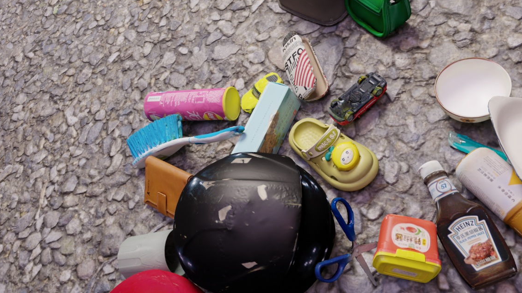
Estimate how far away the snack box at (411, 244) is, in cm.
63.8
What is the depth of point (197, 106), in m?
0.895
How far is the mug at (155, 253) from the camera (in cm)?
78.6
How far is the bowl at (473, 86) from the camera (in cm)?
70.9
